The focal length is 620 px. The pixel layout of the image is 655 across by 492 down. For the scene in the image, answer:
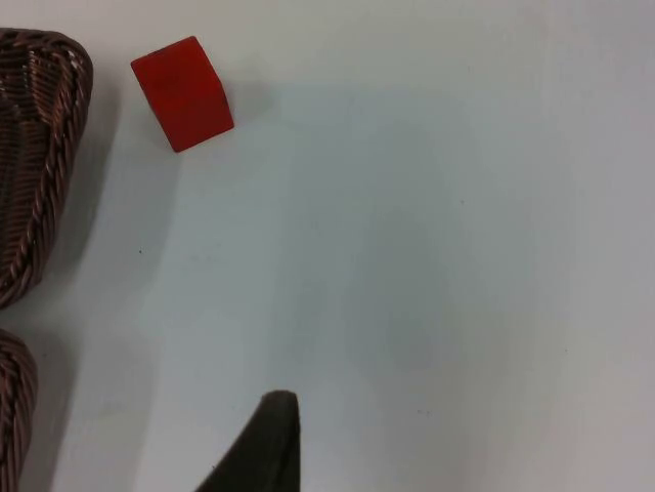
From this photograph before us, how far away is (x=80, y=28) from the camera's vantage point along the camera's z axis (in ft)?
1.649

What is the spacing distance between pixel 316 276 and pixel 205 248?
8.0 centimetres

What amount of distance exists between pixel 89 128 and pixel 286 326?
214 mm

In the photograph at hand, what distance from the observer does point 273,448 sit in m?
0.092

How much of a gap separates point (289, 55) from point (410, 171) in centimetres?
13.8

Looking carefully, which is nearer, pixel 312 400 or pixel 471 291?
pixel 312 400

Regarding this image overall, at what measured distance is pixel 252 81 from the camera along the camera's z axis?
482 millimetres

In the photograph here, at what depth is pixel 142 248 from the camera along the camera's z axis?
1.414 ft

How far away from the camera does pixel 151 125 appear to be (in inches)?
18.43

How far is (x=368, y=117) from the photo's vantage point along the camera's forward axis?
0.469 meters

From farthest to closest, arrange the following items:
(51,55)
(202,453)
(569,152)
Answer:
(569,152) > (51,55) > (202,453)

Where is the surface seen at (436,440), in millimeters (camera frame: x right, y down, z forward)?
(67, 107, 381)

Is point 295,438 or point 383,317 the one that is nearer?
point 295,438

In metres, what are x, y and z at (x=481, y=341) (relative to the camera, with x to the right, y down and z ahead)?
(0.100, 0.050, 0.403)

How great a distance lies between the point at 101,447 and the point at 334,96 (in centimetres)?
29.3

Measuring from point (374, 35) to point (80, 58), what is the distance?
0.222 meters

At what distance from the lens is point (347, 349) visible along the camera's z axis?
40.3 cm

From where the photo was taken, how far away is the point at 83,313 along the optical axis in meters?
0.414

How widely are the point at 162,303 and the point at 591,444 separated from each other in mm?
283

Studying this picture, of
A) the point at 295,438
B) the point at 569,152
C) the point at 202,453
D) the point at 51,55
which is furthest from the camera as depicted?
the point at 569,152

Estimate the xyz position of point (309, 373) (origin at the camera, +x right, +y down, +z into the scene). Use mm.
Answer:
(-11, 70, 397)

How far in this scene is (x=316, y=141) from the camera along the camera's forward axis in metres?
0.461

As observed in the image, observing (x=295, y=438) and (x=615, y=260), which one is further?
(x=615, y=260)
